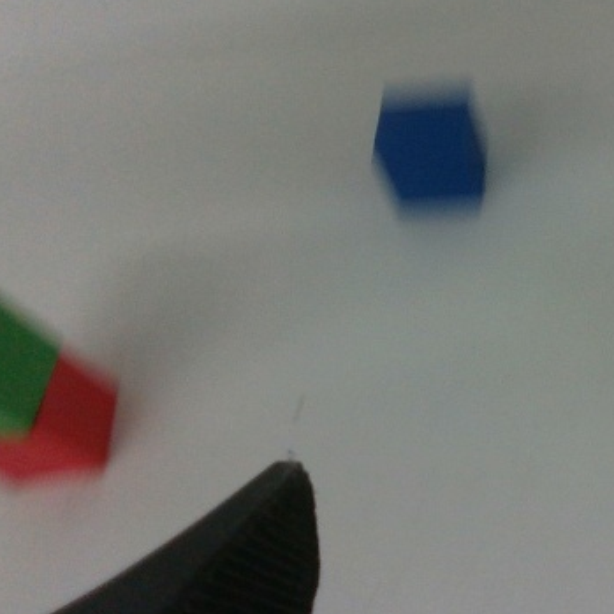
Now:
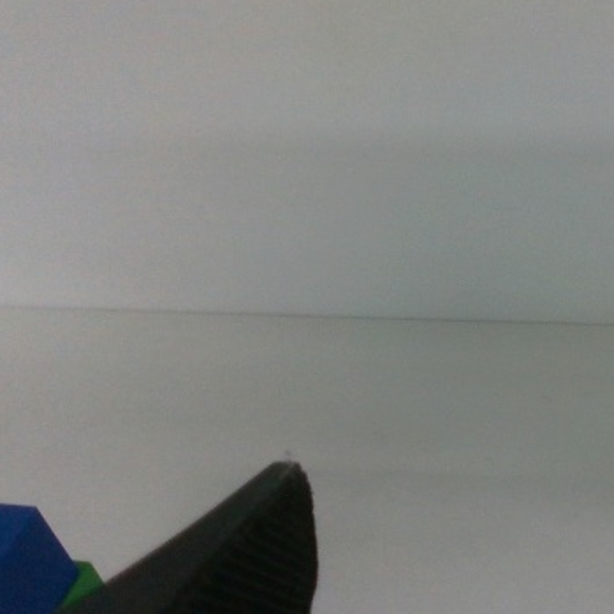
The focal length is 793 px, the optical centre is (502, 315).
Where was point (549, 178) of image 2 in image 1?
out of view
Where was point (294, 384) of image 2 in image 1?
[213, 91]
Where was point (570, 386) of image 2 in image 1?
[528, 32]
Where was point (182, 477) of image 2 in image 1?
[109, 208]
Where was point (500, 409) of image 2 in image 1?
[450, 72]
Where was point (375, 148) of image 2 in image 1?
out of view
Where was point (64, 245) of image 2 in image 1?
out of view
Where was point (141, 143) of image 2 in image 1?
out of view
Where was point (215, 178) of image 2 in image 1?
out of view
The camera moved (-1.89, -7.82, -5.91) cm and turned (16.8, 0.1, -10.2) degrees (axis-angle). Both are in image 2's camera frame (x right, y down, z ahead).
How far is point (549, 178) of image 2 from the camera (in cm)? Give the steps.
Match in image 1: out of view, so can't triangulate
Depth by eye ≈ 60.1 cm
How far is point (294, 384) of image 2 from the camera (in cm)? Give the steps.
Match in image 1: (213, 91)
Lens distortion: small
Corrected for the turn = (213, 91) rotated by (-16.8, -0.1, 10.2) degrees = (247, 283)
Parallax in y = 283 − 384 = -101 px
Pixels from centre = 283 − 315 = -32 px
Depth = (focal length × move down − pixels from centre × move ahead) ÷ parallax = (793 × (-7.82) − (-32) × (-5.91)) ÷ (-101) = (-6201.26 − 189.12) ÷ (-101) = -6390.38 ÷ (-101) = 63.3 cm
